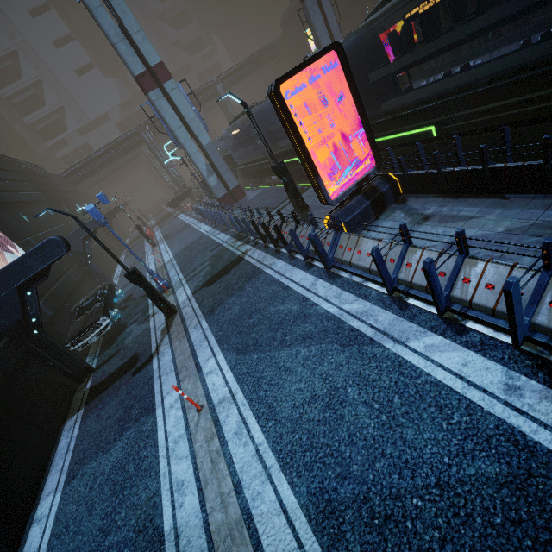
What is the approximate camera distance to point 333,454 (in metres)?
4.29

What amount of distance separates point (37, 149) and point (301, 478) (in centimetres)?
9389

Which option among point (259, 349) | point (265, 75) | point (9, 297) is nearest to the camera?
point (259, 349)

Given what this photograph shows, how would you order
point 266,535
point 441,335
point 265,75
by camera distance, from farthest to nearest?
point 265,75
point 441,335
point 266,535

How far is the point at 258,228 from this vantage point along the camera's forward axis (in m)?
12.1

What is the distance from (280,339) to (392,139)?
810 centimetres

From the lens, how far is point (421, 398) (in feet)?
14.0

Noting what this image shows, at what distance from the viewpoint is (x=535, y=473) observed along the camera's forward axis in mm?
3064

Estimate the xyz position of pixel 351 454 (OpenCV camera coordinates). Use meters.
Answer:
(1.14, 2.69, 4.15)

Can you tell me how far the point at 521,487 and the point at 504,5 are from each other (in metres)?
8.68

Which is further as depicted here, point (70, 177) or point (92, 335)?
point (70, 177)

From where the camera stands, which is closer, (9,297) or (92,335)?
(9,297)

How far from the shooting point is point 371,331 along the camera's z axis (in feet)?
18.7

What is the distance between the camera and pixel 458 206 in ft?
24.2

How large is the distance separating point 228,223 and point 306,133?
275 inches

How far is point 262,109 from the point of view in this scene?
674 inches

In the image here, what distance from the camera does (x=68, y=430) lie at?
8922mm

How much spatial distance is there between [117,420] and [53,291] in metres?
10.5

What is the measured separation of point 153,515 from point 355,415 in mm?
4186

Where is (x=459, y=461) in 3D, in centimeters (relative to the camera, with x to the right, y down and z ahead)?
(231, 233, 347)

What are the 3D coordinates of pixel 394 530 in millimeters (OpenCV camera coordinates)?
(1418, 3038, 3301)

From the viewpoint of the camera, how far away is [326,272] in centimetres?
821

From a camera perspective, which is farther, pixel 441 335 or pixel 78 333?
pixel 78 333
